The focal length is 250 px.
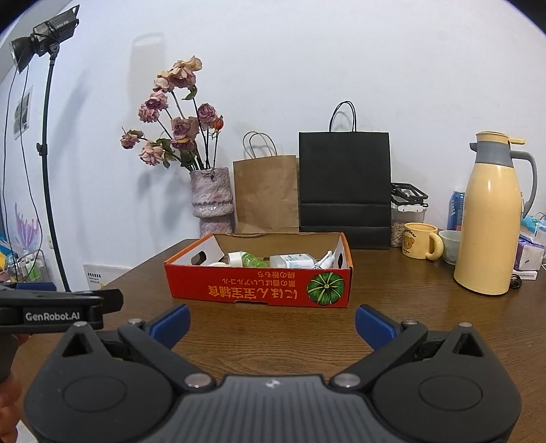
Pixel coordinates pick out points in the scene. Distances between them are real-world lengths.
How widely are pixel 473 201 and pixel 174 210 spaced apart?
929mm

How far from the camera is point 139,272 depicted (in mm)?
586

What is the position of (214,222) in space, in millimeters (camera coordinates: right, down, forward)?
(-184, -72, 765)

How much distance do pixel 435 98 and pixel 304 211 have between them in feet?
1.948

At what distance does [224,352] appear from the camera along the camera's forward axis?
0.304 metres

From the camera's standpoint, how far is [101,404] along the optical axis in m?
0.038

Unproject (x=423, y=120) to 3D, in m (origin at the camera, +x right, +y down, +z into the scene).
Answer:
(0.475, -0.402, 0.632)

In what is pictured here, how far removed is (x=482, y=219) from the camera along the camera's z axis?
348 millimetres

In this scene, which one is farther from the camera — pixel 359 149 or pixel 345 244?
pixel 359 149

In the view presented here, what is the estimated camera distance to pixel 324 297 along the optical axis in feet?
1.288

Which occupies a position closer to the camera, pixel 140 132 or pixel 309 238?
pixel 309 238

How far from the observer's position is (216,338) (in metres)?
0.333

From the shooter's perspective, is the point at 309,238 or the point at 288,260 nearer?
the point at 288,260

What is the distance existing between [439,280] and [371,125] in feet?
1.650

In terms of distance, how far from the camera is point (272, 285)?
0.402 m

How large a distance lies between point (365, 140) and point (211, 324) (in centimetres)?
57.5

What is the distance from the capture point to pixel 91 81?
808 millimetres

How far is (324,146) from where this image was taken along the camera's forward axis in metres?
0.638

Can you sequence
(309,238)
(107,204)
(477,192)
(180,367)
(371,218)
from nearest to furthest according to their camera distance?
1. (180,367)
2. (477,192)
3. (309,238)
4. (371,218)
5. (107,204)

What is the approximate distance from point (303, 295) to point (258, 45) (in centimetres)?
81.2

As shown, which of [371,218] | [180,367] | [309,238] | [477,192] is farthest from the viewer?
[371,218]

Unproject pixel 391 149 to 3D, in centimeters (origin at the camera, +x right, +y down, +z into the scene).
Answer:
(36.4, -30.1, 69.0)

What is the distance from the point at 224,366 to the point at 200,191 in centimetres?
56.6
